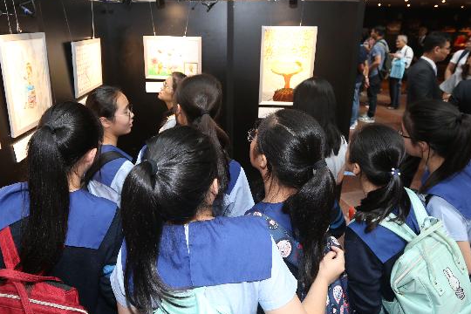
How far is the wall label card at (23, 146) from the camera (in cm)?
244.7
